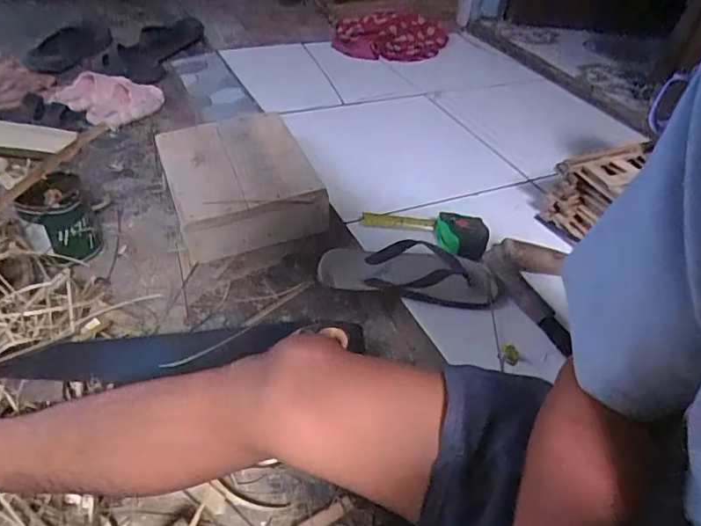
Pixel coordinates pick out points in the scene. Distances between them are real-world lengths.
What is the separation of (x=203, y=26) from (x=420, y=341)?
0.922 metres

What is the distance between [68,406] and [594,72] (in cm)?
137.6

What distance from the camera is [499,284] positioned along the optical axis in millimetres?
739

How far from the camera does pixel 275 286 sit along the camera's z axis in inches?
31.61

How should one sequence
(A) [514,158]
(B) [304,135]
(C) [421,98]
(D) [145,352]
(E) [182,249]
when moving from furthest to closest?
(A) [514,158] > (C) [421,98] > (B) [304,135] > (E) [182,249] > (D) [145,352]

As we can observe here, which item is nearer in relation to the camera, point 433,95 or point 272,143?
point 272,143

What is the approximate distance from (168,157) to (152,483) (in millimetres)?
553

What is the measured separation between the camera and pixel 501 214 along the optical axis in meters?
0.905

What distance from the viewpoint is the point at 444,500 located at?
0.428 meters

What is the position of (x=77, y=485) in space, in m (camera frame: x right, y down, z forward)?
(-0.257, 0.211, 0.495)

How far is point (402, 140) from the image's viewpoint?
4.008 ft

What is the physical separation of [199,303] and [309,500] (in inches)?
13.05

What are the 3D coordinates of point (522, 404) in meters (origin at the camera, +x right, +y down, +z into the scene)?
(0.149, 0.122, 0.446)

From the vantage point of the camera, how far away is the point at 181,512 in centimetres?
54.9

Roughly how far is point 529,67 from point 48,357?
1165mm

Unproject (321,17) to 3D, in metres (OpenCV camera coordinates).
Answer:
(-0.079, -0.672, 1.421)

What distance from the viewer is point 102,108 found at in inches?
41.44

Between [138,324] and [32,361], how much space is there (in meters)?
0.154

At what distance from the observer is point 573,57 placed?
1.318 m

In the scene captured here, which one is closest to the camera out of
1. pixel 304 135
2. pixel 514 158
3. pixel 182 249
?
pixel 182 249

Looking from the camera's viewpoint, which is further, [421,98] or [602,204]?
[421,98]

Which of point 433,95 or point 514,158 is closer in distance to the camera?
point 433,95

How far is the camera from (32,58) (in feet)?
3.490
